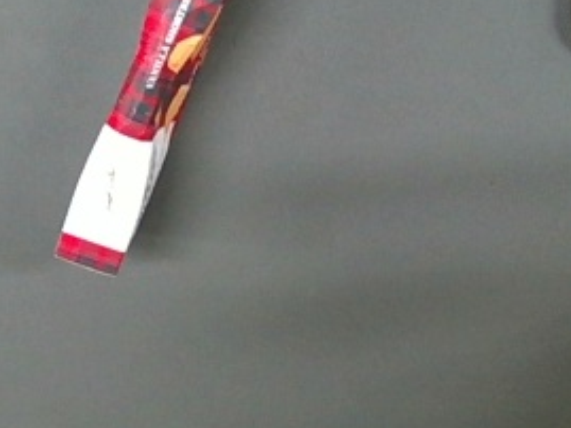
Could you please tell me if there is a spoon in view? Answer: No, there is no spoon in view.
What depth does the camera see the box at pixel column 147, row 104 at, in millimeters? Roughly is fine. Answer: 493 millimetres
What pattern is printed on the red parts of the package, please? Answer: A red and black plaid
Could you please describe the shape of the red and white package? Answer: Long and narrow
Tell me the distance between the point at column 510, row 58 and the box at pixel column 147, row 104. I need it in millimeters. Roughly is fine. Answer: 262 millimetres
